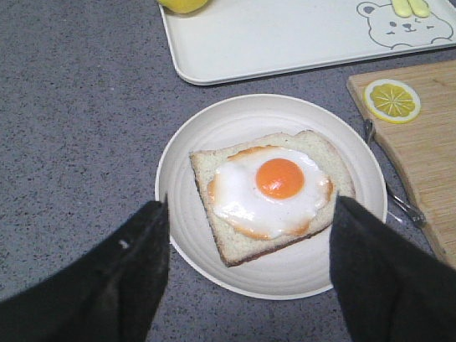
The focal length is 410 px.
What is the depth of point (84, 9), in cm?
51.8
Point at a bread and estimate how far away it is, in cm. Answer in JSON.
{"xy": [239, 248], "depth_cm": 32.4}
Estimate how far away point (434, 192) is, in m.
0.372
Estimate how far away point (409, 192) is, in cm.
37.6
